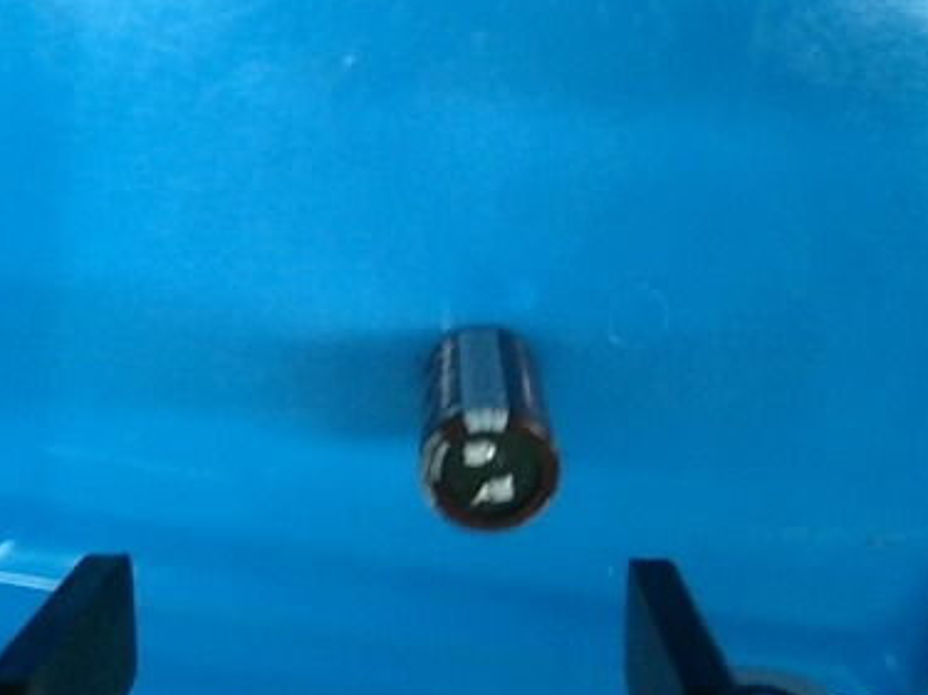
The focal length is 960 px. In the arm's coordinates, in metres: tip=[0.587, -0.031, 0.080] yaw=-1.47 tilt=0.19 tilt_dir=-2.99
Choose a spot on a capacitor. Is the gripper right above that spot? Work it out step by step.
Capacitor: pixel (488, 429)
Spot straight below the gripper: (394, 407)
Error right in the picture ≈ 0.021 m
Error up in the picture ≈ 0.016 m (as if seen from straight overhead; perspective puts the point's pixel below the landing spot)
Picture right, in the arm's axes = (cos(yaw), sin(yaw)) = (cos(-1.47), sin(-1.47)) = (0.101, -0.995)
Picture up, in the arm's axes = (-sin(yaw), cos(yaw)) = (0.995, 0.101)
Move = error right * picture right + error up * picture up = 0.021 * (0.101, -0.995) + 0.016 * (0.995, 0.101) = (0.018, -0.019) m
Goal = tip + move = (0.587, -0.031) + (0.018, -0.019) = (0.605, -0.050) m
Distance to move = sqrt(0.018^2 + (-0.019)^2) = 0.026 m
Lined up (within 0.02 m)? 0.026 >= 0.02, so no
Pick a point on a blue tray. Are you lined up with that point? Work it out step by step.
Blue tray: pixel (134, 152)
Spot straight below the gripper: (394, 407)
Error right in the picture ≈ -0.059 m
Error up in the picture ≈ 0.068 m
Picture right, in the arm's axes = (cos(yaw), sin(yaw)) = (cos(-1.47), sin(-1.47)) = (0.101, -0.995)
Picture up, in the arm's axes = (-sin(yaw), cos(yaw)) = (0.995, 0.101)
Move = error right * picture right + error up * picture up = -0.059 * (0.101, -0.995) + 0.068 * (0.995, 0.101) = (0.062, 0.066) m
Goal = tip + move = (0.587, -0.031) + (0.062, 0.066) = (0.649, 0.035) m
Distance to move = sqrt(0.062^2 + 0.066^2) = 0.091 m
Lined up (within 0.02 m)? 0.091 >= 0.02, so no
